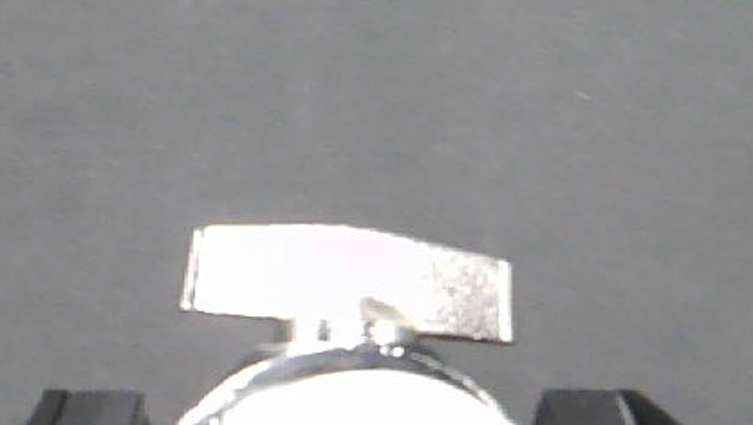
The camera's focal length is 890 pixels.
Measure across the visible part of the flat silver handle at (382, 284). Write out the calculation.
Actual span ≈ 5.8 cm
Endpoints: (185, 284), (510, 284)
Span in pixels = 510 − 185 = 325 px
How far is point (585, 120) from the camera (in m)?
0.545
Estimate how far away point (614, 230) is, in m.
0.488
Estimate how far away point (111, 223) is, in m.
0.487
